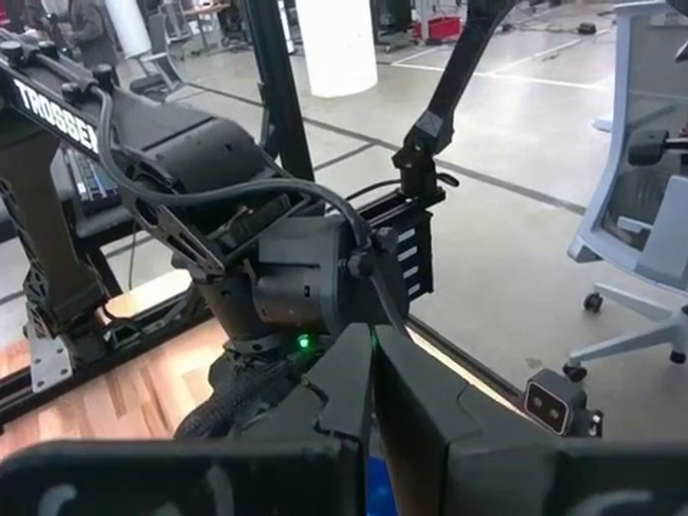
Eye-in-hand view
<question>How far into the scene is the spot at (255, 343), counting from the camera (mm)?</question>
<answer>296 mm</answer>
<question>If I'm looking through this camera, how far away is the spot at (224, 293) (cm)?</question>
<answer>28 cm</answer>
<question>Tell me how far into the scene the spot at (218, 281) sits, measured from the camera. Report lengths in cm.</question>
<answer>27 cm</answer>
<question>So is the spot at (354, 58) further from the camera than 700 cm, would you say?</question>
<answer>no</answer>
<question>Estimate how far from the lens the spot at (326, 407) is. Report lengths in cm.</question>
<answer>7 cm</answer>
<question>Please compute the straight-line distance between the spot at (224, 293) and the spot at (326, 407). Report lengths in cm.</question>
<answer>23 cm</answer>
